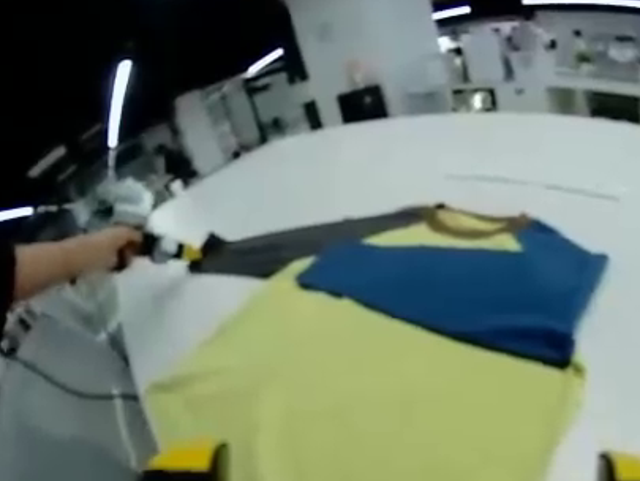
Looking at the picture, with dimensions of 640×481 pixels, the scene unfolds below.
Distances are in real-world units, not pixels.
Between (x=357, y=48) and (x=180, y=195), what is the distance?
6.796ft

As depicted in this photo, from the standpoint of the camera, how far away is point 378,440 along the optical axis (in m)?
0.184

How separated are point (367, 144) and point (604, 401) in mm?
944

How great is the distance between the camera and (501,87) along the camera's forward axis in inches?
78.11

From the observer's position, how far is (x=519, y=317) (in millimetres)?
214

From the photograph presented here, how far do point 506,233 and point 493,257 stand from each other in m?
0.052

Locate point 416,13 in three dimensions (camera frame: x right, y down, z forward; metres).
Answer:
(0.761, -2.343, 2.691)

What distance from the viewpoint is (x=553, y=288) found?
0.739 feet

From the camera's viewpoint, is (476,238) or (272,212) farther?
(272,212)

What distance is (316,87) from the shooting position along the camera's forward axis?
3.205 m

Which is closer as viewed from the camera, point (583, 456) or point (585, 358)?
point (583, 456)

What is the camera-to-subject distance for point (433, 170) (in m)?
0.599

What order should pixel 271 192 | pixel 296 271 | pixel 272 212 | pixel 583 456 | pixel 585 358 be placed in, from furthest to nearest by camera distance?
pixel 271 192 → pixel 272 212 → pixel 296 271 → pixel 585 358 → pixel 583 456

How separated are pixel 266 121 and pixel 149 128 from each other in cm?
217.7

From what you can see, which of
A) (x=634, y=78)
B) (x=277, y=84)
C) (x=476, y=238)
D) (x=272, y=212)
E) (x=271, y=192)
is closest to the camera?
(x=476, y=238)

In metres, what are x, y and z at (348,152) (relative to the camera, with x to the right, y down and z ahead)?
(0.075, -0.264, 0.972)

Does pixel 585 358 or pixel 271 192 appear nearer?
pixel 585 358

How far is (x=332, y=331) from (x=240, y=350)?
0.104m

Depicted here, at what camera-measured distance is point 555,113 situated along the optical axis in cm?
187.4

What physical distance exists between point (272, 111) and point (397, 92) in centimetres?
358.0

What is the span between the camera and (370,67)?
2.691 metres

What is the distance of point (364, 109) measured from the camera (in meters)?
2.734

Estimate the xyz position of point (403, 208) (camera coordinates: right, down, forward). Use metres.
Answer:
(0.120, -0.048, 0.471)
